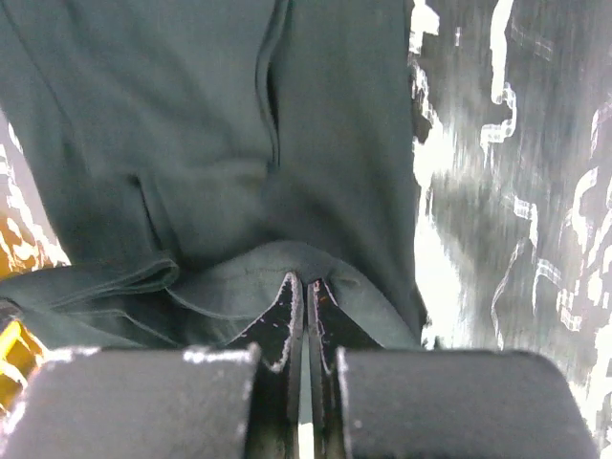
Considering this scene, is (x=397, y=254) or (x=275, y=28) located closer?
(x=275, y=28)

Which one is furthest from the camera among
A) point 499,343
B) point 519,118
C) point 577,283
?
point 499,343

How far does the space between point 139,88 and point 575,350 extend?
31.7 centimetres

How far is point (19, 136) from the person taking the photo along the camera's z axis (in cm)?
26.0

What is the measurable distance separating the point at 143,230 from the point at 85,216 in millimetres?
48

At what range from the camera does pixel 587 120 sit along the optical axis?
0.187 metres

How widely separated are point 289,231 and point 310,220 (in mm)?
16

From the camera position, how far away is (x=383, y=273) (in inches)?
9.02

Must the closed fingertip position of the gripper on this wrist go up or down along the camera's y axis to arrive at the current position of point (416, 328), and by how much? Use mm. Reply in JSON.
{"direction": "down", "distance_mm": 43}

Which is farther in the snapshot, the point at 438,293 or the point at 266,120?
the point at 438,293

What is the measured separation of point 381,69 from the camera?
19.7 cm

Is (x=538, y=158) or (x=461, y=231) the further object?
(x=461, y=231)

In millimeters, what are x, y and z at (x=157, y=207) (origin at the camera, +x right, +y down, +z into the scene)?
(-103, -18, 253)

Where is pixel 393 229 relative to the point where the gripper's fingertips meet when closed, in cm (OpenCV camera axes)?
(5.1, -2.2, 7.3)

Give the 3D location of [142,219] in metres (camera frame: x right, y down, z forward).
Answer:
(-0.115, -0.010, 0.257)

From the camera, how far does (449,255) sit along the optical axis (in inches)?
8.97

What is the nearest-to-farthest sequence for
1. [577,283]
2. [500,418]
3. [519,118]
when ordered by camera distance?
[500,418]
[519,118]
[577,283]

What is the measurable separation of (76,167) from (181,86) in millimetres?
101

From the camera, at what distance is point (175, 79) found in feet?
0.730

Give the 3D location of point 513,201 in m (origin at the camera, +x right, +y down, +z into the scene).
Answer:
(0.114, -0.018, 0.208)

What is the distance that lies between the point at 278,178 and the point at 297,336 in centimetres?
15.2

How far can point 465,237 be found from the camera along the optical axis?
8.73 inches

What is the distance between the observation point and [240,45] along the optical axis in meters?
0.205

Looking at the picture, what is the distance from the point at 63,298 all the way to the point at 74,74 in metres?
0.142

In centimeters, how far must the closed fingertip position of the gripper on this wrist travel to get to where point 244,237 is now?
10.7

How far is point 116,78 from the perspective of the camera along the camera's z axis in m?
0.231

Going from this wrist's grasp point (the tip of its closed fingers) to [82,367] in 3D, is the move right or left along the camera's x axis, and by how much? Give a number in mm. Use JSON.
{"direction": "left", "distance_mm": 19}
